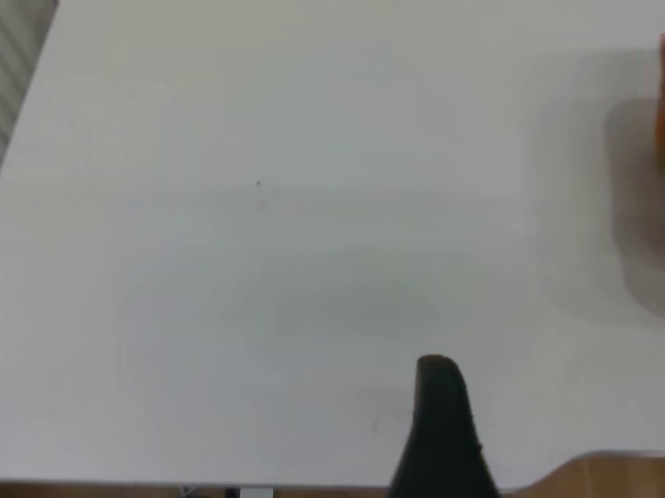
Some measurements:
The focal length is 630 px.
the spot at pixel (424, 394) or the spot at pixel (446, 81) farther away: spot at pixel (446, 81)
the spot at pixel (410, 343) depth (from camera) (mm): 446
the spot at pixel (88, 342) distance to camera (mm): 453
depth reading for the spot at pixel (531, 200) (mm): 499
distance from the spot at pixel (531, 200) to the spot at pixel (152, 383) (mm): 313
